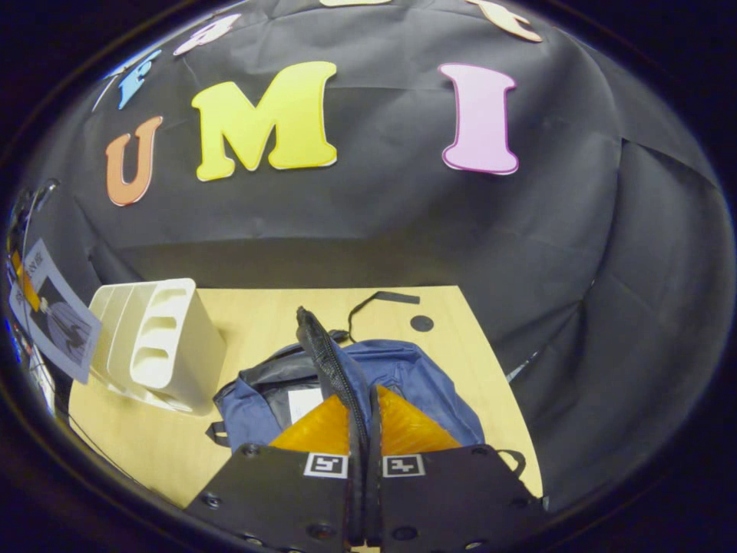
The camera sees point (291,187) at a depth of 51 centimeters.
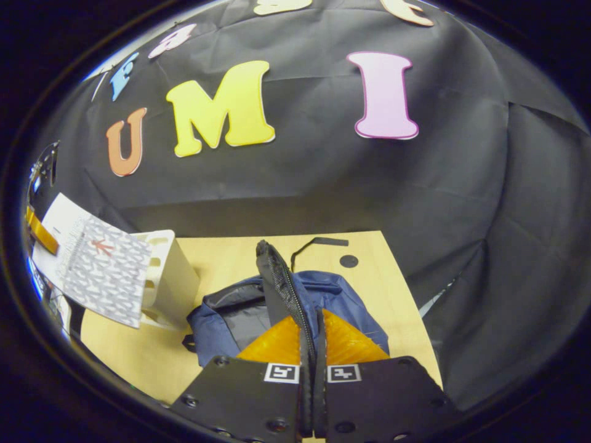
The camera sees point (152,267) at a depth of 42 centimeters.
